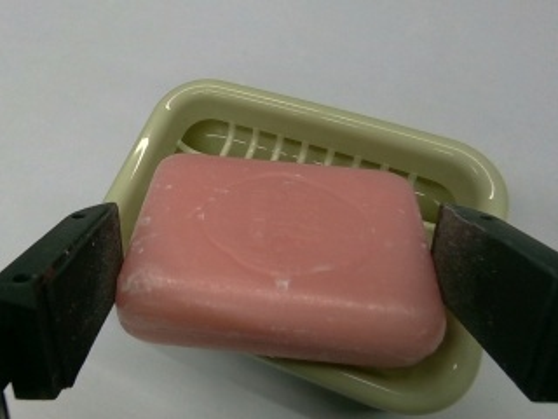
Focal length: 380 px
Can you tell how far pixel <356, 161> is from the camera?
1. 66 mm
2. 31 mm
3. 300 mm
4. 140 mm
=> 4. 140 mm
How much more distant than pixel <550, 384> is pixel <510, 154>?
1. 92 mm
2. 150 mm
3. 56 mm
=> 1. 92 mm
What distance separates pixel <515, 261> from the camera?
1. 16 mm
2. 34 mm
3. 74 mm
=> 3. 74 mm
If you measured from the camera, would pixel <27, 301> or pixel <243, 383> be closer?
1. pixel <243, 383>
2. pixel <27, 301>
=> 2. pixel <27, 301>
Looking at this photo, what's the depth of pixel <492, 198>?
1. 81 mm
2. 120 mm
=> 2. 120 mm
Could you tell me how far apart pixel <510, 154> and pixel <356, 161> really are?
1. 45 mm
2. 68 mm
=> 2. 68 mm
